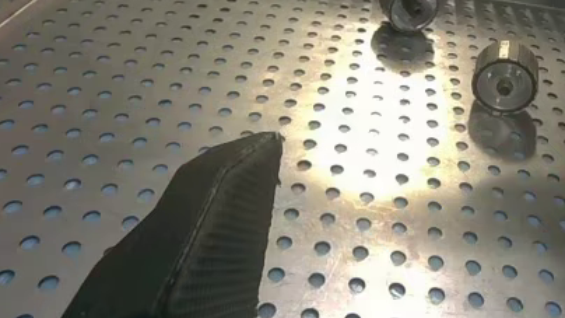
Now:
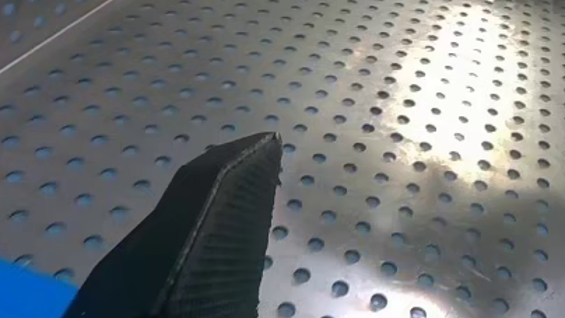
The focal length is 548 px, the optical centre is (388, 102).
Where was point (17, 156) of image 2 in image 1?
out of view
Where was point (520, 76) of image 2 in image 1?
[430, 105]
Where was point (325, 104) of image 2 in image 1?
hidden
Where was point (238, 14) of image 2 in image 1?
[85, 85]
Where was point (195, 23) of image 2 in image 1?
[28, 106]
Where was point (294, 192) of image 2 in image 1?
hidden
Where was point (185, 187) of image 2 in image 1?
on the gripper
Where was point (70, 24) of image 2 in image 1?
out of view
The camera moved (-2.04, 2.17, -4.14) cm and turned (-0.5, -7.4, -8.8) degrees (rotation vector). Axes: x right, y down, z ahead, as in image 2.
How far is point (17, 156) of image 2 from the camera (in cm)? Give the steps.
Match in image 1: out of view, so can't triangulate
Estimated depth ~ 21.1 cm
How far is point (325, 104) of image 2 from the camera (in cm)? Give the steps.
Match in image 1: hidden, so can't triangulate
Estimated depth ~ 27.5 cm
